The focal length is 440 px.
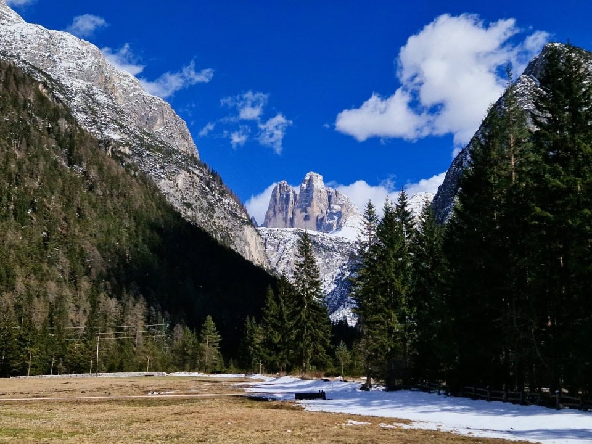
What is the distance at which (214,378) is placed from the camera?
6203 centimetres

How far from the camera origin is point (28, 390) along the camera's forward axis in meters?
40.1

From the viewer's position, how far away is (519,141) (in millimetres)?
26781

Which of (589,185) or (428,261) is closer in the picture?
(589,185)

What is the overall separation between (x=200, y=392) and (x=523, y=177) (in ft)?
93.7

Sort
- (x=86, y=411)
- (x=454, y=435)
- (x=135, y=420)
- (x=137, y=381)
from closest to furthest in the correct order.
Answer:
1. (x=454, y=435)
2. (x=135, y=420)
3. (x=86, y=411)
4. (x=137, y=381)

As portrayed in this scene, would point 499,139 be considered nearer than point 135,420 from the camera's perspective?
No

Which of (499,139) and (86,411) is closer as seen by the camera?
(86,411)

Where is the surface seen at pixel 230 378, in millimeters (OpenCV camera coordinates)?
(-9331, 22508, 62719)

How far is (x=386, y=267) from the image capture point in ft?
116

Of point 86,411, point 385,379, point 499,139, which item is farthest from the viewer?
point 385,379

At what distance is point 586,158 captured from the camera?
20.0 m

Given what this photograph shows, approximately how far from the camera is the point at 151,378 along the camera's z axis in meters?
61.5

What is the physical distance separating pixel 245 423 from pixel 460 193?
19365 millimetres

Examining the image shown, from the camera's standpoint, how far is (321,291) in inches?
2223

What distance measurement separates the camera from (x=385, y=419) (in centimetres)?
1903

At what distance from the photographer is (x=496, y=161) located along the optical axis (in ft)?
87.4

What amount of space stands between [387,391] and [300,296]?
985 inches

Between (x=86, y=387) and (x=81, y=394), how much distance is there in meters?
10.1

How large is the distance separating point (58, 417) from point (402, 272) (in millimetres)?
25608

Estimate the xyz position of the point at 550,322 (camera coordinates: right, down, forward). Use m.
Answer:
(13.97, 5.50, 24.02)

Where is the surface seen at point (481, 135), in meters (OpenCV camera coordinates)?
(12.29, -5.69, 28.91)

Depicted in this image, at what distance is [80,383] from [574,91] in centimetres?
5475
